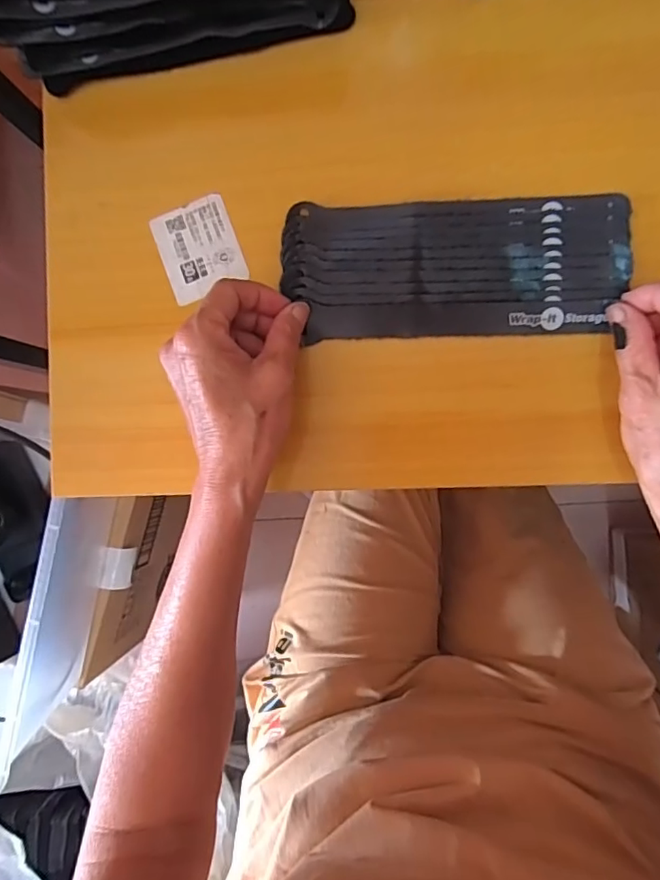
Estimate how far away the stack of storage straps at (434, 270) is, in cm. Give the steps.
Endpoints: (279, 277), (633, 268)
Real size ~ 20.9 cm
Apparent size = sqrt((633 - 279)**2 + (277 - 268)**2) = 354 px
Focal length ~ 530 px
Depth = focal length * real size / apparent size = 530 * 20.9 / 354 = 31.3 cm
